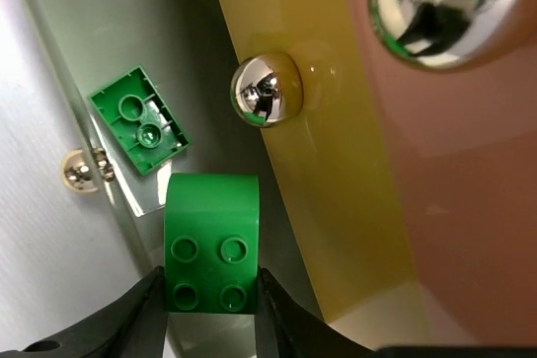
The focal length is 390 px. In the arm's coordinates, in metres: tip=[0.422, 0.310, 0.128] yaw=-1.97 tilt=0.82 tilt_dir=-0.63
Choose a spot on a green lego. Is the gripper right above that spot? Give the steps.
Green lego: pixel (211, 211)
Where the gripper would land: (211, 275)
Offset right in the picture ≈ -0.003 m
Offset up in the picture ≈ 0.026 m
Picture right, in the arm's axes = (cos(yaw), sin(yaw)) = (cos(-1.97), sin(-1.97)) = (-0.389, -0.921)
Picture up, in the arm's axes = (-sin(yaw), cos(yaw)) = (0.921, -0.389)
Move = offset right · picture right + offset up · picture up = -0.003 · (-0.389, -0.921) + 0.026 · (0.921, -0.389) = (0.025, -0.007) m
Target = tip + move = (0.422, 0.310) + (0.025, -0.007) = (0.447, 0.303) m
Length of the move = √(0.025² + (-0.007)²) = 0.026 m
Lined up (within 0.02 m)? 0.026 ≥ 0.02, so no
